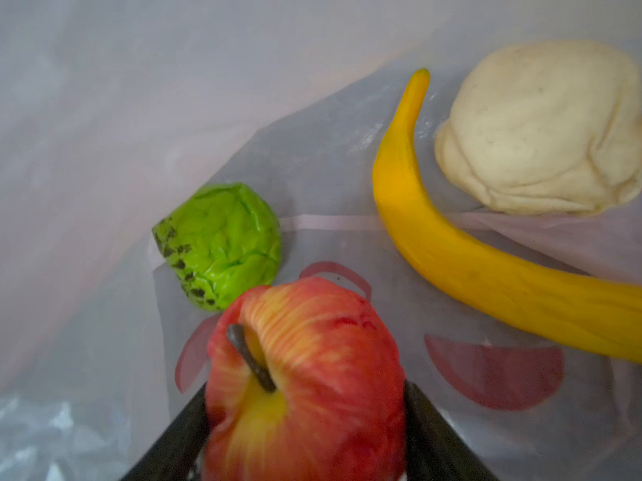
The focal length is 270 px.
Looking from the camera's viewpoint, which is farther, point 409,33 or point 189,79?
point 189,79

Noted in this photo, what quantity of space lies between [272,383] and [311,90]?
20.8 centimetres

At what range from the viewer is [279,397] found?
71mm

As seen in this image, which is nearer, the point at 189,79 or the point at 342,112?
the point at 342,112

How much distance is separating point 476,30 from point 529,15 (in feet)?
0.099

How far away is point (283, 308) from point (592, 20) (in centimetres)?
24.3

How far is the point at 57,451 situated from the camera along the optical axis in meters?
0.202

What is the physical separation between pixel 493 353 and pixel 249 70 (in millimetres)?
274

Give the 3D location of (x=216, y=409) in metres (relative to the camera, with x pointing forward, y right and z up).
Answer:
(0.075, -0.029, -0.044)

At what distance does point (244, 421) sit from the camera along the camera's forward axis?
0.071 meters

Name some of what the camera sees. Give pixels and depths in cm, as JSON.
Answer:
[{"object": "long yellow banana", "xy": [466, 267], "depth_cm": 12.8}, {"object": "crinkled green ball", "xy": [224, 245], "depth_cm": 13.8}]

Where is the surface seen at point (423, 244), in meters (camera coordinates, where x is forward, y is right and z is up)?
(0.138, 0.051, -0.002)

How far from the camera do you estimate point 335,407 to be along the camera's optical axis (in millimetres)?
65

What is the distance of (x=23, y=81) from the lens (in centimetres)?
33.9

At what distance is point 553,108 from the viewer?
0.102 meters

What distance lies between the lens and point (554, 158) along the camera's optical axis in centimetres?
10.2

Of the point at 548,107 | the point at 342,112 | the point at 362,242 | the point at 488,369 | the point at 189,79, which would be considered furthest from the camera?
the point at 189,79

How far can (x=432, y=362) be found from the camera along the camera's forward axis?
148mm
